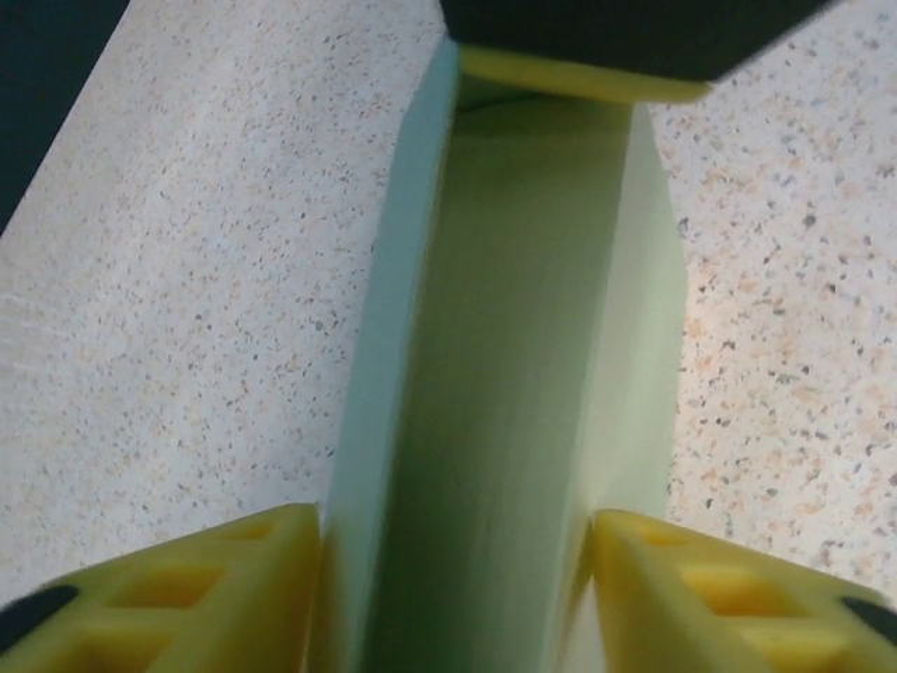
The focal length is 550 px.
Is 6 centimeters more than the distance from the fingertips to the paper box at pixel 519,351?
Yes
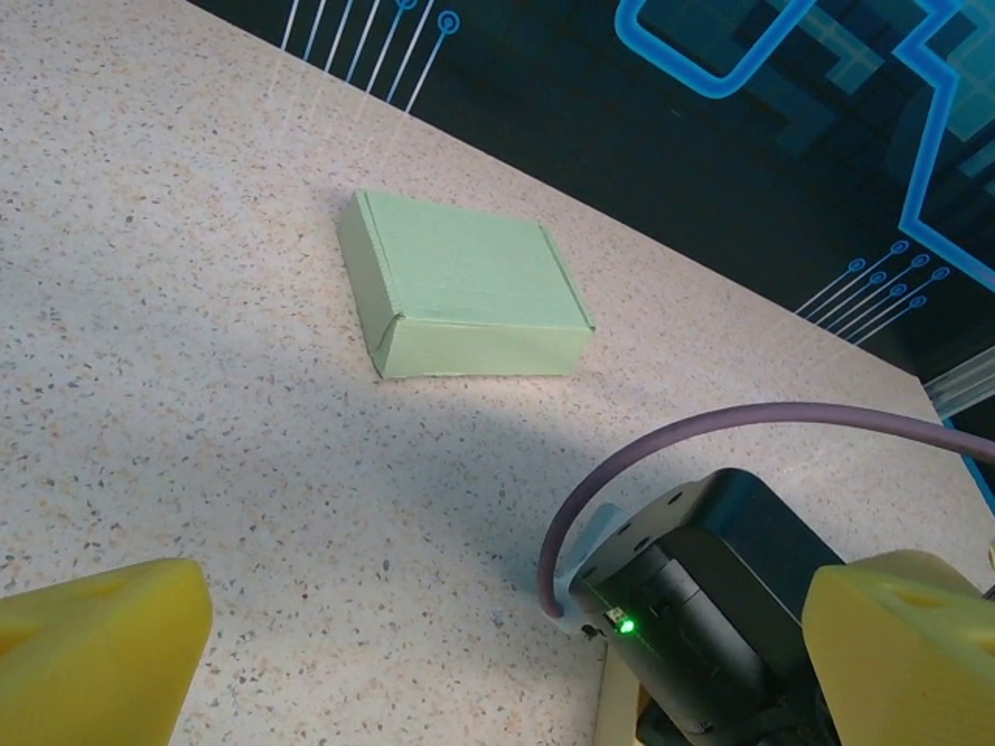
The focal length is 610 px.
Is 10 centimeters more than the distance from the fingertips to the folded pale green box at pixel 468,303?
No
